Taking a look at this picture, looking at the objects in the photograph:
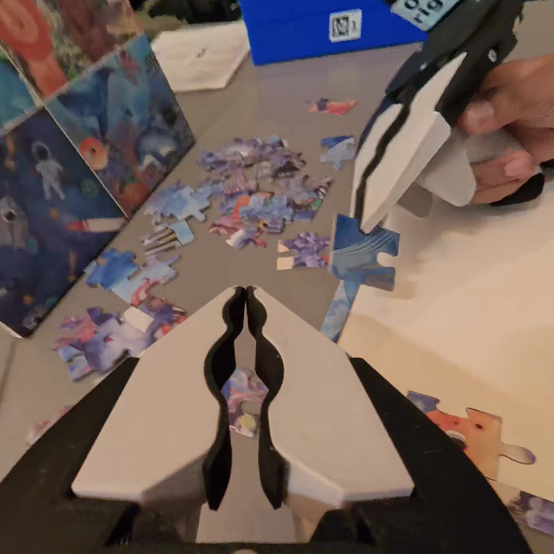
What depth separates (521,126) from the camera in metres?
0.27

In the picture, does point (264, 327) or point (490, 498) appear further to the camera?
point (264, 327)

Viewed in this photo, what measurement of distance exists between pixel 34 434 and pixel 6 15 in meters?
0.29

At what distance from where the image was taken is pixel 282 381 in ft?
0.29

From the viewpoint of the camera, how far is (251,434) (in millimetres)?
195

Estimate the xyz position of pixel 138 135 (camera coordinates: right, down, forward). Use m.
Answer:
(-0.142, -0.137, 0.375)

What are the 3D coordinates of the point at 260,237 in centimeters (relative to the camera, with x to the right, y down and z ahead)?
(-1.6, -3.1, 31.9)

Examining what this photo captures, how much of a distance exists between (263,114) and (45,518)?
0.49 metres

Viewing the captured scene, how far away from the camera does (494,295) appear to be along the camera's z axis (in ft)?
0.81

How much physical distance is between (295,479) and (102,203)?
331mm

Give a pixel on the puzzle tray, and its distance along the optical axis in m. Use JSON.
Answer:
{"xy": [517, 331], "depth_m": 0.228}

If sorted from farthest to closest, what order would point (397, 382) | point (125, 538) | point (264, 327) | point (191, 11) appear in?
1. point (191, 11)
2. point (397, 382)
3. point (264, 327)
4. point (125, 538)

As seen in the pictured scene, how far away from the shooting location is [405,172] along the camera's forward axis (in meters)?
0.20

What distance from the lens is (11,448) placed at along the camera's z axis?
0.659 feet

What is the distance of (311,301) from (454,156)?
4.69 inches

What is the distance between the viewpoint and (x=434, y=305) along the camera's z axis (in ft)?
0.81

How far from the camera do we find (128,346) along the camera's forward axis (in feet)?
0.81

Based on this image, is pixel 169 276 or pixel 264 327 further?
pixel 169 276
